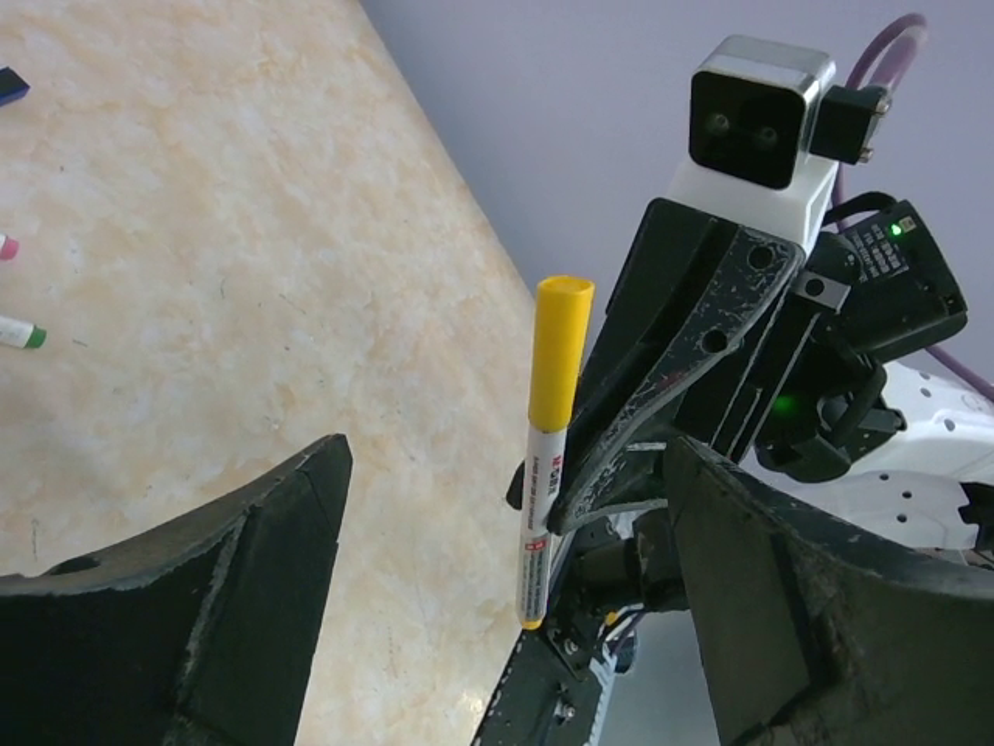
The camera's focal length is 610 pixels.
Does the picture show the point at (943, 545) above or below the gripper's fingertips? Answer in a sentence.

The point at (943, 545) appears below the gripper's fingertips in the picture.

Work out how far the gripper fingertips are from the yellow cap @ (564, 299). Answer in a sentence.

Distance from the claw tips to the yellow cap @ (564, 299) is estimated at 4.2 centimeters.

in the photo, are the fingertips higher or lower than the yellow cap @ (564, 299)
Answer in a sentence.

The fingertips are lower in the photo.

